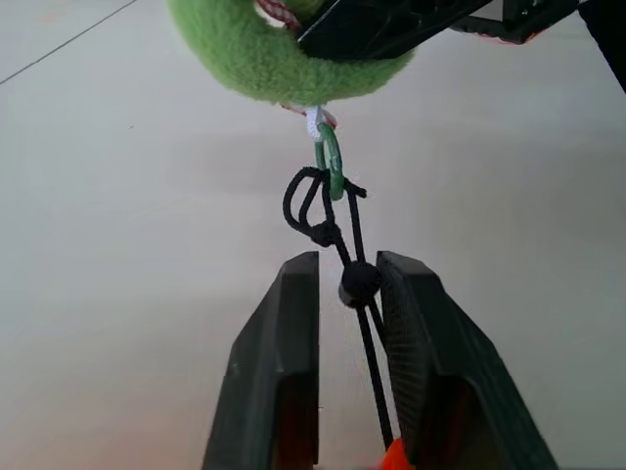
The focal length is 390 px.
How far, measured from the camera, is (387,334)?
3.43 inches

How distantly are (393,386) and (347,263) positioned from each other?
34mm

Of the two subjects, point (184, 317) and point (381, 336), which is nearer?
point (381, 336)

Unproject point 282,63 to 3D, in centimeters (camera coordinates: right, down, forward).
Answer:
(-0.8, -4.8, 10.6)

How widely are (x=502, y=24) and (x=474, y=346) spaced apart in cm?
10.6

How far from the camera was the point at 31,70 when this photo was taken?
0.893ft

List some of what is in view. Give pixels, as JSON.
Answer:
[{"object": "thin black cord", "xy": [370, 343]}]

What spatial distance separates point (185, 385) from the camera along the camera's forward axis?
113mm

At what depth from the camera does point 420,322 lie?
0.069m

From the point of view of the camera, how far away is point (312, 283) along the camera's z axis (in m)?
0.079

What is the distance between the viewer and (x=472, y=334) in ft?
0.222

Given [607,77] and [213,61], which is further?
[607,77]

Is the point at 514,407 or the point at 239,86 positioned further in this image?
the point at 239,86

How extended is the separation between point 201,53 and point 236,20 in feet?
0.042

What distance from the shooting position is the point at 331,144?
11.5 centimetres

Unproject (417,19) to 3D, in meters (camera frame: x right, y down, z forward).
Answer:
(0.030, -0.062, 0.109)

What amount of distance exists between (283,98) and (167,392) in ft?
0.304

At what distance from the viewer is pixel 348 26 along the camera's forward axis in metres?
0.108
